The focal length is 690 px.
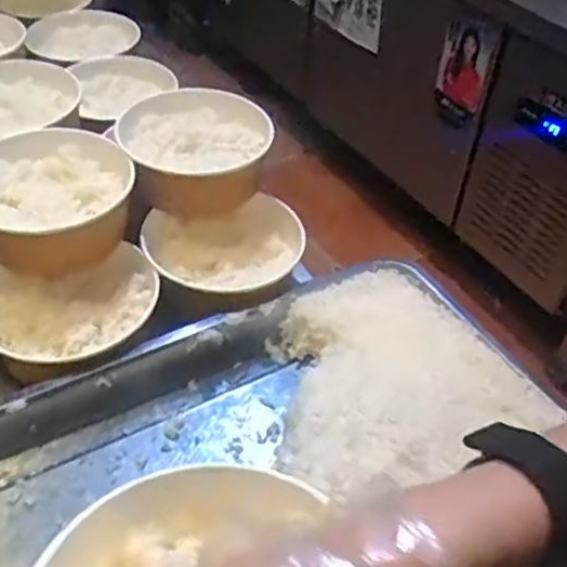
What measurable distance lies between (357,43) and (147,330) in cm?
142.8

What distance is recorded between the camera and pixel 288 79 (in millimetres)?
2083

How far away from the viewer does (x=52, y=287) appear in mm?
638

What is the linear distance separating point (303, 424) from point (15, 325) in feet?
0.89

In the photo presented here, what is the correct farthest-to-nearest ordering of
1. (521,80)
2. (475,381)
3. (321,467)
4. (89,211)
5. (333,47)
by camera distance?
(333,47), (521,80), (89,211), (475,381), (321,467)

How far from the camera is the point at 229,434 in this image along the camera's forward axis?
0.58 metres

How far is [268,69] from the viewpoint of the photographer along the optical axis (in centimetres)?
210.4

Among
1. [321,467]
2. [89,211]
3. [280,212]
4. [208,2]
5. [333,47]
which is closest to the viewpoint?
[321,467]

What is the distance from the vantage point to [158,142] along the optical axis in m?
0.71

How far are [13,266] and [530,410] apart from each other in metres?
0.47

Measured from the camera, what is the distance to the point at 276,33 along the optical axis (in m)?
2.01

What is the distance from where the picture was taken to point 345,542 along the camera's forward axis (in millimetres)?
255

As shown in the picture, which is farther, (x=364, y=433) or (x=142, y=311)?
(x=142, y=311)

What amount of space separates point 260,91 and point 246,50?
0.14m

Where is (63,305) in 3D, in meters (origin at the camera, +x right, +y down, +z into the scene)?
(-0.202, 0.020, 0.626)

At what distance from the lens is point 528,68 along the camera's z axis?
1.31 metres

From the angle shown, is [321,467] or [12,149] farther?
[12,149]

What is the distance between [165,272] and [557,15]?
1.03 meters

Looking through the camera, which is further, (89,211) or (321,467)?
(89,211)

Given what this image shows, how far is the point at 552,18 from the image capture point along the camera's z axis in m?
1.27

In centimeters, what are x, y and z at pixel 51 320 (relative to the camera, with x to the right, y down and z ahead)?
(-20.9, 3.3, 61.3)

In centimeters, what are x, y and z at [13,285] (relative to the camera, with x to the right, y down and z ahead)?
(-25.0, 0.1, 62.9)

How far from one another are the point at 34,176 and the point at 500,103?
3.460 feet
